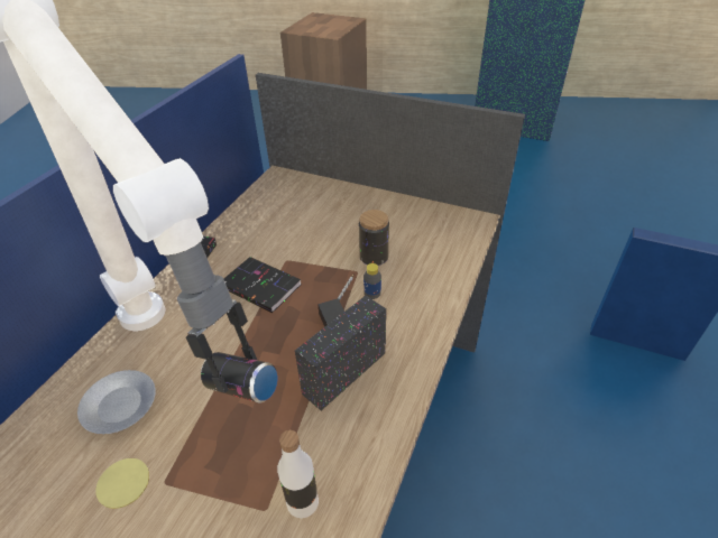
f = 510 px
What is the direct line distance between the book at (x=261, y=284) and the box at (x=341, y=352) in m? Number only. 0.42
Tell me how much more distant the box at (x=341, y=352) is than the bottle at (x=296, y=476). (in m) Number only. 0.21
Please give distance of the bottle at (x=296, y=476) from the plate at (x=116, y=401). (in m) Number only. 0.52
camera to the plate at (x=116, y=401) distance pls
(in m) Number only. 1.13
Determine whether the book at (x=261, y=284) is positioned at a distance of less than 0.63 m from the camera. No.
From where this photo was taken, how far away is the surface at (x=91, y=354) in m? Number only. 1.24
distance the surface at (x=473, y=452) and the surface at (x=91, y=354)
(in m) Number only. 1.24
